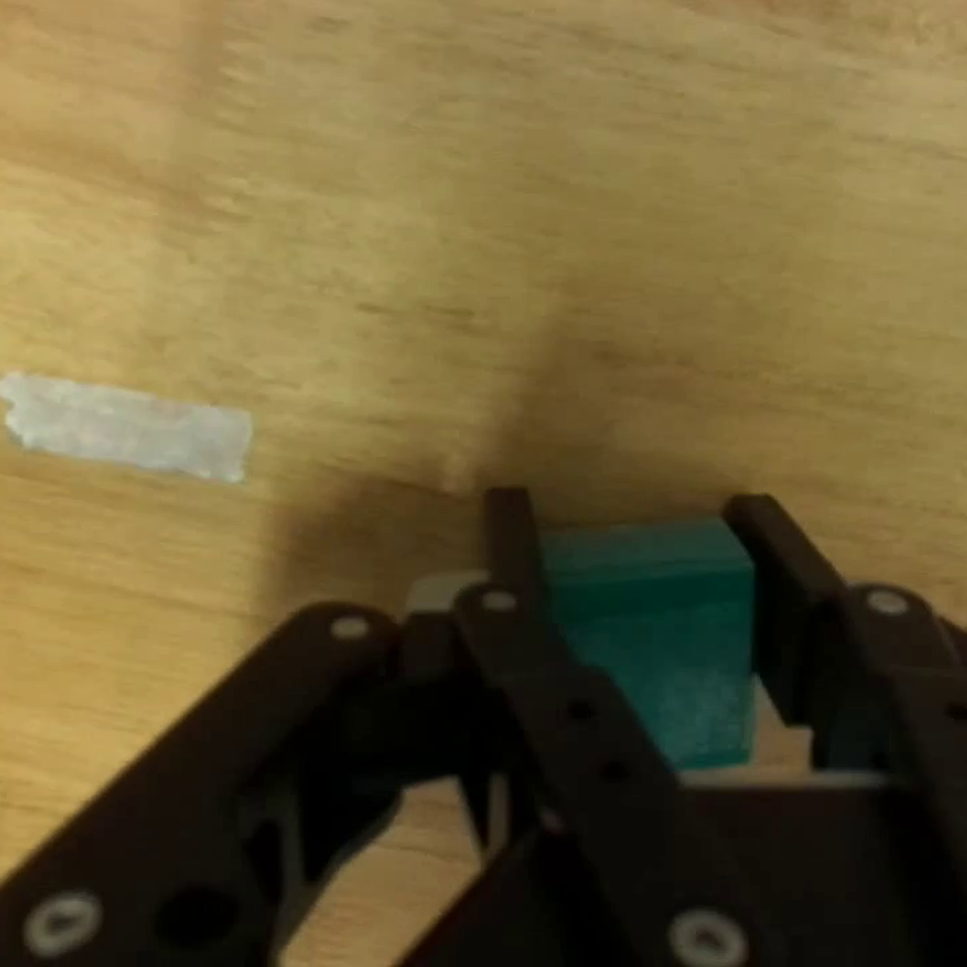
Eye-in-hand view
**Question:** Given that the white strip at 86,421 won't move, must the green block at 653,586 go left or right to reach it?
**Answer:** left

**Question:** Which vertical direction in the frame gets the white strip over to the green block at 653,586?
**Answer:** down

